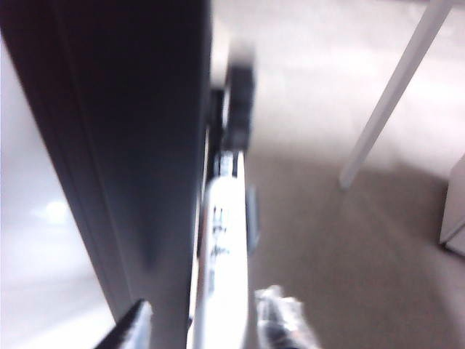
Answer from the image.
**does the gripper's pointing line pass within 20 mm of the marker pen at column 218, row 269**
Yes

